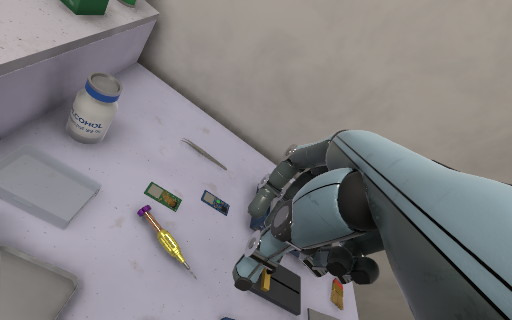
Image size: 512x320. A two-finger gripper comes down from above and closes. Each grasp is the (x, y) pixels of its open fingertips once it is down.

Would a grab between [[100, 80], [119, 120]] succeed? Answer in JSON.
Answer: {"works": true}

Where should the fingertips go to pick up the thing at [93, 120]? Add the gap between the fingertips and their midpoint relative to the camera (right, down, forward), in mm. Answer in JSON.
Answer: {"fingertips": [[71, 89], [122, 110]], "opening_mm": 66, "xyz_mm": [-222, -84, 362]}

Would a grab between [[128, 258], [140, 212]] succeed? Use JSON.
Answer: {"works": false, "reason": "finger_hits_object"}

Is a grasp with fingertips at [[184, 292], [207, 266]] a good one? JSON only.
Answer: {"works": false, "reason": "slips"}

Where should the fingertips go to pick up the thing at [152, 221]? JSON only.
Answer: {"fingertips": [[155, 251], [174, 236]]}

